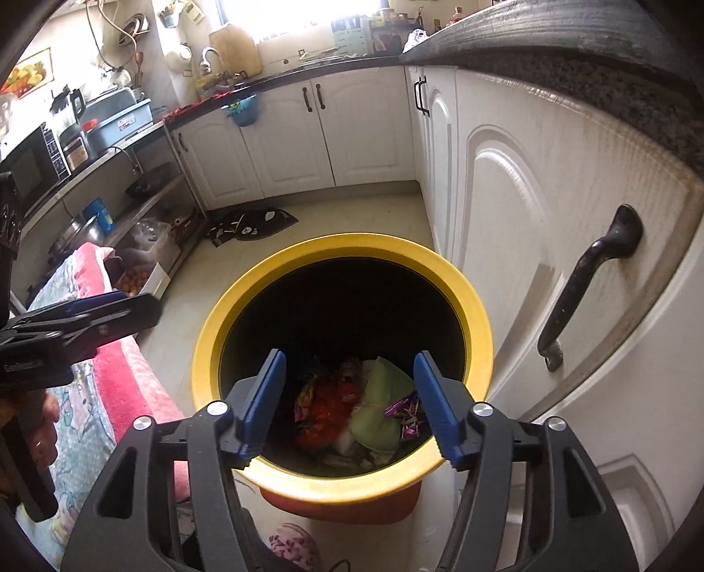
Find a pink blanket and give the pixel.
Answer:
[115,374]

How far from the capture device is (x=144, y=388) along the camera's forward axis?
18.1 cm

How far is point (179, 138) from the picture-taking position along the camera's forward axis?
1.118 meters

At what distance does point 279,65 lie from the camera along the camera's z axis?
1239 millimetres

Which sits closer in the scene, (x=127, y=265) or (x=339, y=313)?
(x=339, y=313)

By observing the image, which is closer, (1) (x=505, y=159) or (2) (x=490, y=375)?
(2) (x=490, y=375)

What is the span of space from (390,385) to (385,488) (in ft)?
0.786

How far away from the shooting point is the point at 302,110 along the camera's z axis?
1031mm

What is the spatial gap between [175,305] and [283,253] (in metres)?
1.083

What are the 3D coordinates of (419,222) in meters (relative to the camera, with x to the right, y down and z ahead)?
(0.314, -0.300, 1.164)

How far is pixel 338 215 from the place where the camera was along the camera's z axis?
1.323m

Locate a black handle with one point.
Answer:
(585,281)

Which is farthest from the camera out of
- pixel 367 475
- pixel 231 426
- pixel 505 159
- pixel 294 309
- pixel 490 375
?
pixel 294 309

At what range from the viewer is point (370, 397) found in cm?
35.5

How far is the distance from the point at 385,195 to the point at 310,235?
1.494 ft

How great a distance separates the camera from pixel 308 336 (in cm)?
36.7

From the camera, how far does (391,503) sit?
30.4 centimetres

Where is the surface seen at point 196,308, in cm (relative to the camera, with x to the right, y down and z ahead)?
(-67.3, 8.4, 104.8)

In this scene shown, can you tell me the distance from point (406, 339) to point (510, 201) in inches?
8.37
